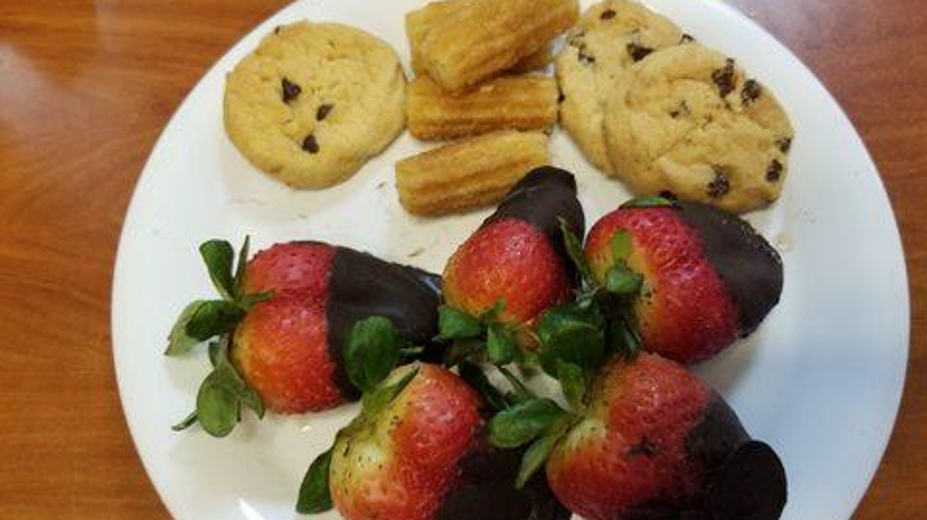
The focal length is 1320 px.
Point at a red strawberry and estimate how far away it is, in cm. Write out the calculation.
Location: (293, 326)
Opposite edges: (168, 353), (436, 276)
Apparent size = √((436 - 168)² + (353 - 276)²) = 279 px
True size ≈ 8.1 cm
Depth = focal length · true size / apparent size = 1320 · 8.1 / 279 = 38.3 cm
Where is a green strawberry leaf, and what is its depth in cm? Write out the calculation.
Location: (523, 422)
Opposite edges: (490, 438), (559, 407)
Apparent size = √((559 - 490)² + (438 - 407)²) = 76 px
True size ≈ 2.0 cm
Depth = focal length · true size / apparent size = 1320 · 2.0 / 76 = 34.7 cm
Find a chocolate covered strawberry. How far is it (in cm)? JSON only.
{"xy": [656, 465], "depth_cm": 35.4}
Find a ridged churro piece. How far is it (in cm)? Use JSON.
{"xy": [498, 29], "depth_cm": 45.6}
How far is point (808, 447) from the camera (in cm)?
40.6
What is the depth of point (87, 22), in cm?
52.4
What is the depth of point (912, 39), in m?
0.507
